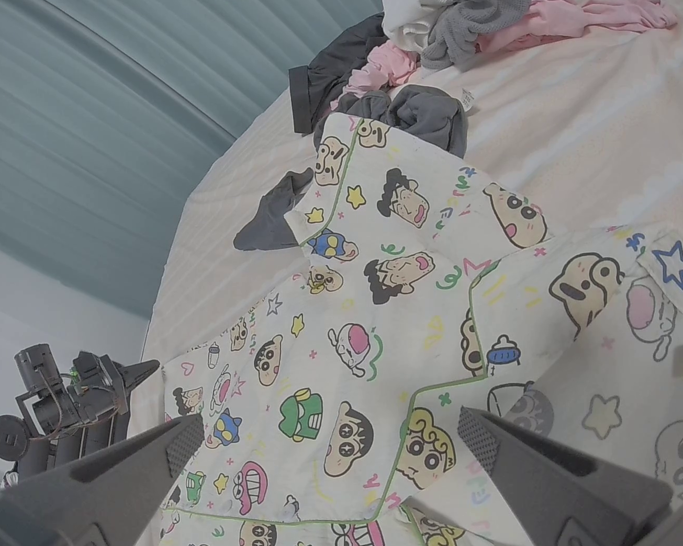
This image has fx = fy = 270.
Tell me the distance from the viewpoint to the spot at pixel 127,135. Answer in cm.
105.8
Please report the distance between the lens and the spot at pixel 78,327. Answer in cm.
141.5
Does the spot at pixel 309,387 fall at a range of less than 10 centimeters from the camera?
No
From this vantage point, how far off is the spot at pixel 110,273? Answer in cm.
156.5
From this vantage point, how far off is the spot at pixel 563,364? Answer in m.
0.121
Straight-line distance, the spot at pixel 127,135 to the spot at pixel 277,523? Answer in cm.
164.9
